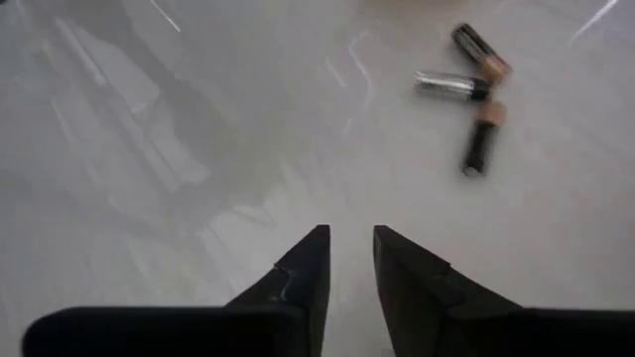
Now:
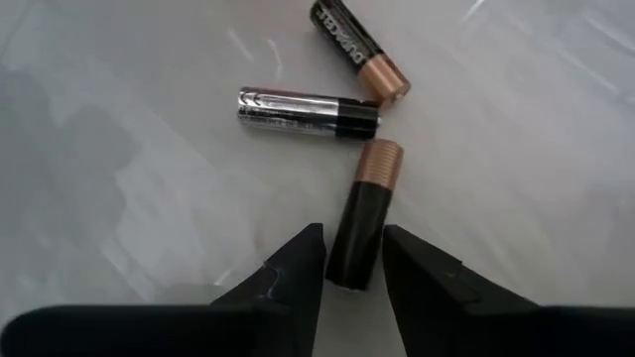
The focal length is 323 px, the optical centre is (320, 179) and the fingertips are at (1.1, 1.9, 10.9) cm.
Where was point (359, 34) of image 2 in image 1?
[481, 44]
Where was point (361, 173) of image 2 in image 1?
[479, 116]
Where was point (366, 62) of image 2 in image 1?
[484, 59]
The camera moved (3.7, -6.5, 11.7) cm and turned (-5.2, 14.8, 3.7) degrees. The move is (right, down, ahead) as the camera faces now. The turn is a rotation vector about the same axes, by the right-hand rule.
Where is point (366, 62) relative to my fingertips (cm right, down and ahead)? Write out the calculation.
Same point in image 1: (484, 59)
Lens distortion: small
With the camera's turn undone = (484, 59) rotated by (5.2, -14.8, -3.7) degrees = (385, 29)
Shift in y = 29 - 62 = -33 px
Pixels from centre = 29 - 179 = -150 px
Depth = (focal length × move down - pixels from centre × move ahead) / shift = (323 × (-6.5) - (-150) × 11.7) / (-33) = (-2099.5 - (-1755)) / (-33) = -344.5 / (-33) = 10.4 cm
Right of the camera = (x - centre x) × depth / focal length = (366 - 320) × 10.4 / 323 = 1.5 cm
Down from the camera = (y - centre y) × depth / focal length = (62 - 179) × 10.4 / 323 = -3.8 cm
From the fingertips = (right, down, depth) - fingertips = (1.5, -3.8, 10.4) - (1.1, 1.9, 10.9) = (0.4, -5.7, -0.5) cm
Is that point where the fingertips would close? no
